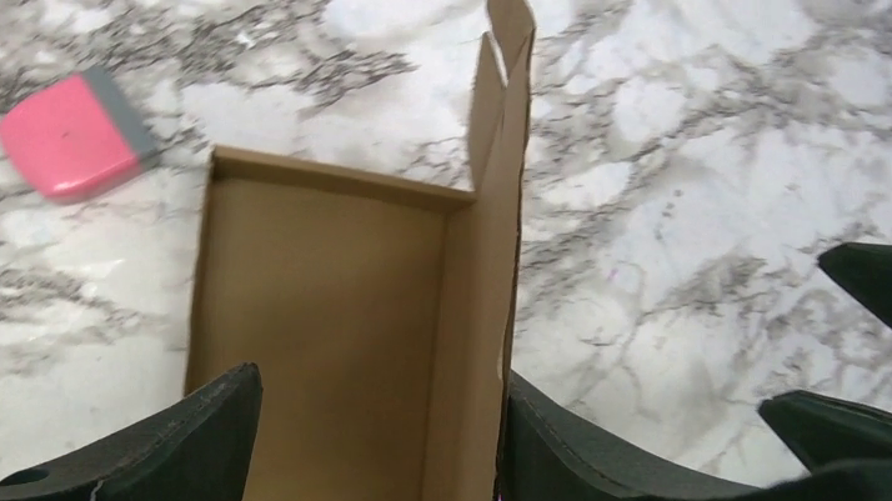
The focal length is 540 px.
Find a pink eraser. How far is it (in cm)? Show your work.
Pixel: (78, 140)
Opposite edges: (19, 170), (133, 108)
Apparent size = √((133 - 19)² + (170 - 108)²) = 130 px
True size ≈ 5.2 cm
Depth = focal length × true size / apparent size = 540 × 5.2 / 130 = 21.6 cm
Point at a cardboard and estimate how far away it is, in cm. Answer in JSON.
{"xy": [357, 262], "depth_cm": 28.9}
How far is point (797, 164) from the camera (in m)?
0.421
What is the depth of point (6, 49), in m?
0.231
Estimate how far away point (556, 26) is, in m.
0.337
